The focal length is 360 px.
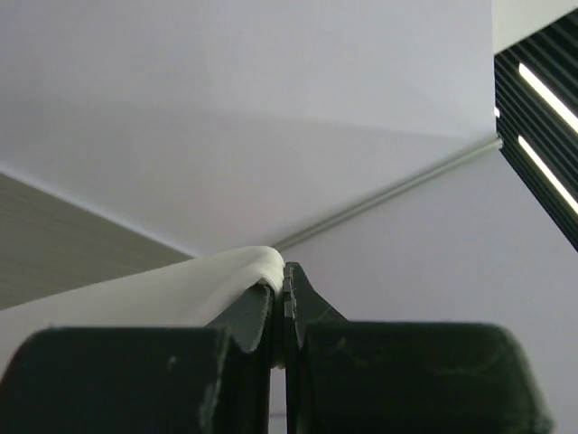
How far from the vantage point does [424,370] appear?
0.102ft

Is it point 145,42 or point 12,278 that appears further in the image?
point 12,278

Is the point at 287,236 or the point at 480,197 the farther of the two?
the point at 287,236

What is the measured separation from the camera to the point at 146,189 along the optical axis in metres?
0.83

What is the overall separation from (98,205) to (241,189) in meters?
0.34

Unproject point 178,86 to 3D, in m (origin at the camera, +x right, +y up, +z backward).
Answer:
(-0.200, 0.238, -0.633)

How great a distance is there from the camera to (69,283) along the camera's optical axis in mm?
689

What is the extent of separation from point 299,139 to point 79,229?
20.81 inches

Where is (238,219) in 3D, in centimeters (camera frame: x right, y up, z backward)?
(-14.9, -0.1, -103.6)

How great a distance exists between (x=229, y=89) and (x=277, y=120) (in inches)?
5.30

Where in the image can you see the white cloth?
(163,294)

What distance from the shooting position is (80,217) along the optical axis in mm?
786

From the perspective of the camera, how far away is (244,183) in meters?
0.91

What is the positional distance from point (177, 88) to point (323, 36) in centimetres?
27.7

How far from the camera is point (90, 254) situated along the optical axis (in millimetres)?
765

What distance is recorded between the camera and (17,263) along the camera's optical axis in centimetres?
62.0

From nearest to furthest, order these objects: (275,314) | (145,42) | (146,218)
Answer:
(275,314), (145,42), (146,218)

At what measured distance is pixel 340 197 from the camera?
3.552 feet
